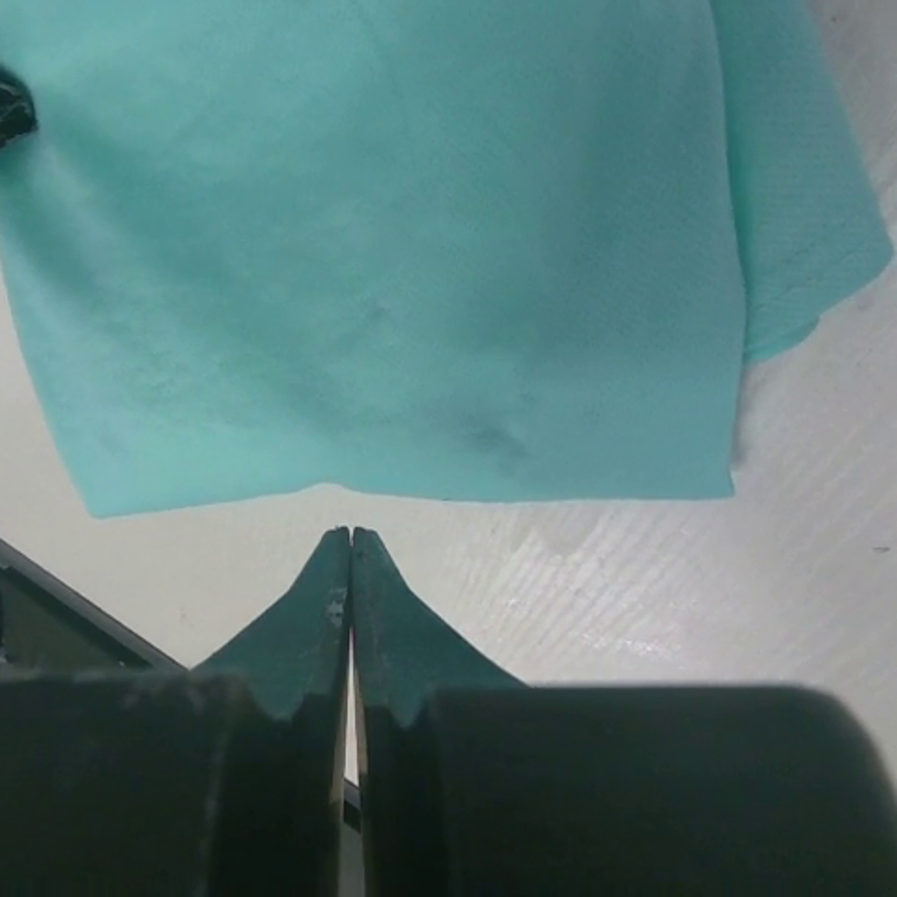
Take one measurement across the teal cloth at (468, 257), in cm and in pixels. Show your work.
Real size ~ 24.2 cm
Endpoints: (2, 257), (888, 257)
Size in pixels = 888 - 2 = 886 px
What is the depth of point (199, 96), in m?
0.187
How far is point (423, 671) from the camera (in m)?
0.078
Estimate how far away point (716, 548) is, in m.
0.207
